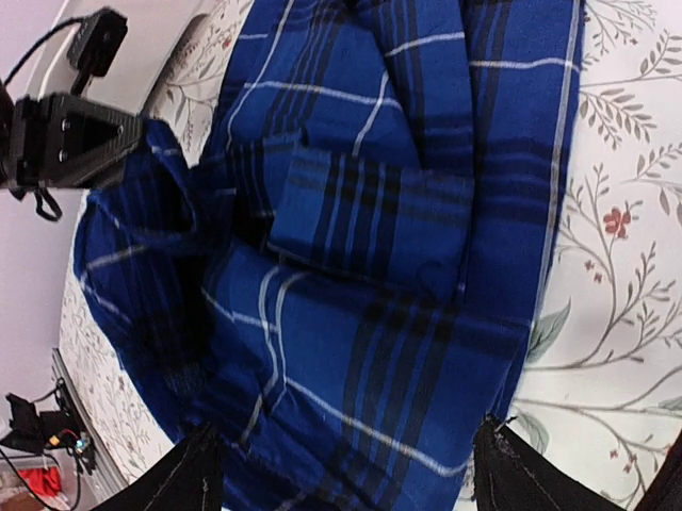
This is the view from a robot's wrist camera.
Input: Which sits further from the lens, the surface at (111, 39) or the surface at (424, 473)?
Output: The surface at (111, 39)
Input: Which sits further from the lens, the surface at (262, 145) or the surface at (559, 176)?
Output: The surface at (262, 145)
Input: Which sits further from the lens, the surface at (189, 162) or the surface at (303, 157)?
Output: The surface at (189, 162)
Input: The surface at (534, 148) — depth?
Output: 141 millimetres
